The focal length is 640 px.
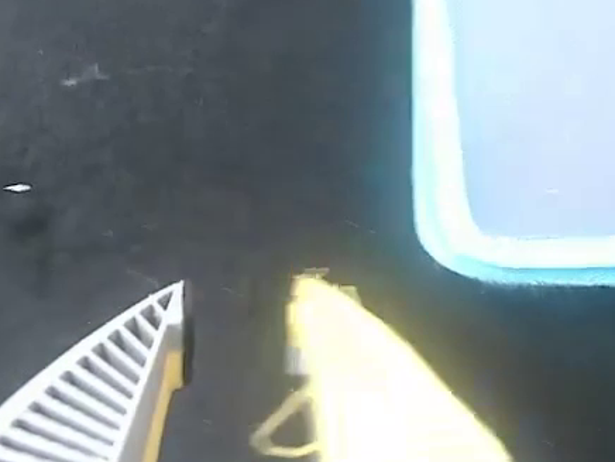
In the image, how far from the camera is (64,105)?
31.5cm

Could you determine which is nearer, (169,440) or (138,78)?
(169,440)

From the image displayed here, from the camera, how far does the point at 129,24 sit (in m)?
0.35

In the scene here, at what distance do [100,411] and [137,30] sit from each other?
0.961ft

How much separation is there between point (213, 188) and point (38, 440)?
0.20m

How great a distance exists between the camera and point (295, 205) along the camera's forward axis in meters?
0.27

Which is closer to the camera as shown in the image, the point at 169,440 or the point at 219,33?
the point at 169,440

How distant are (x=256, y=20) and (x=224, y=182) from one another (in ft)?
0.36

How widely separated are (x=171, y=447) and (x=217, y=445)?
0.052 ft

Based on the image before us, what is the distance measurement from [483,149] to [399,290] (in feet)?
0.24

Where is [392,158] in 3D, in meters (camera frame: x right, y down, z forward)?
(0.036, -0.031, 0.276)

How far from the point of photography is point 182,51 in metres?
0.33

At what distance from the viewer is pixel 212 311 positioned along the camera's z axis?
0.24m

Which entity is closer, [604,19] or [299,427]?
[299,427]

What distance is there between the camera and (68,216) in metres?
0.28

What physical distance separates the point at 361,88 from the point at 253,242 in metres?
0.10

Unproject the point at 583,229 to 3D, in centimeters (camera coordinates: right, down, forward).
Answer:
(10.1, -0.1, 24.7)

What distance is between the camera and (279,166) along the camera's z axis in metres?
0.28

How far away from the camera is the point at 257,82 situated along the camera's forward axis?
309 millimetres

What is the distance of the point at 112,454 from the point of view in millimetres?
84

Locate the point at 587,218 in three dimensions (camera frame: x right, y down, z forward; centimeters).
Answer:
(10.4, -0.5, 24.9)
